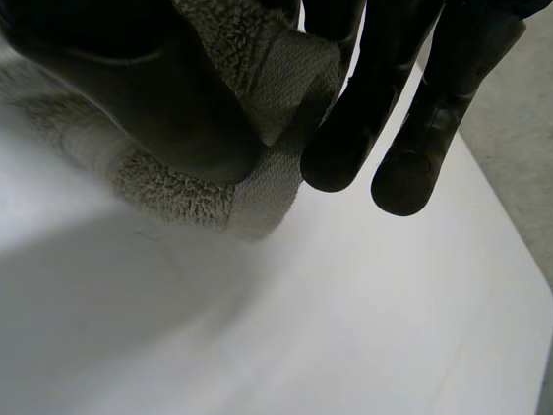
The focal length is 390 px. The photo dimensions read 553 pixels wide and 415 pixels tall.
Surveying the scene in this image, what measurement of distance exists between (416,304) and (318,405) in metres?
0.152

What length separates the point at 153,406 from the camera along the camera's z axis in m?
0.184

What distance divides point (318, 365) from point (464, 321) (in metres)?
0.214

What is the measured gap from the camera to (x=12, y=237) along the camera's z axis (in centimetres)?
17.5

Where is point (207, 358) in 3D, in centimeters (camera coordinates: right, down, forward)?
(-3.8, 8.3, 21.0)

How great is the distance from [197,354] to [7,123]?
0.153 m

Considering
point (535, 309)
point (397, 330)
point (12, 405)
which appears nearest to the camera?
point (12, 405)

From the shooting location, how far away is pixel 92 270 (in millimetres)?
191

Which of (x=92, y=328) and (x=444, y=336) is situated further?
(x=444, y=336)

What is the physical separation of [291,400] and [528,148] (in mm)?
527

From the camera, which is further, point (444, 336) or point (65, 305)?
point (444, 336)

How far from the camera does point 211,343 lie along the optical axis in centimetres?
21.5

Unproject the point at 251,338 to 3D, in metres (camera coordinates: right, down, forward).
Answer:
(-0.015, 0.079, 0.232)

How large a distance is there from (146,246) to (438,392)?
0.888 feet

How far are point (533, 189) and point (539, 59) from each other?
182 mm

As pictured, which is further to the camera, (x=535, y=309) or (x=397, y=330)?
(x=535, y=309)

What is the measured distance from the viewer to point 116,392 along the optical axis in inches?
6.97

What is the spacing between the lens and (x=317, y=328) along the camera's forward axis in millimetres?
267

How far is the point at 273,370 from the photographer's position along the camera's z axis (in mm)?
232

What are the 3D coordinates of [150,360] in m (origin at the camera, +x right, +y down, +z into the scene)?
(-0.063, 0.077, 0.192)

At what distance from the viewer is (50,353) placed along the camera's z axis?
0.550 ft

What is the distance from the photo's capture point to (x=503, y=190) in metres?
0.598

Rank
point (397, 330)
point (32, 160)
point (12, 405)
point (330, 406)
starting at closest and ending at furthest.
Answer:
point (12, 405), point (32, 160), point (330, 406), point (397, 330)
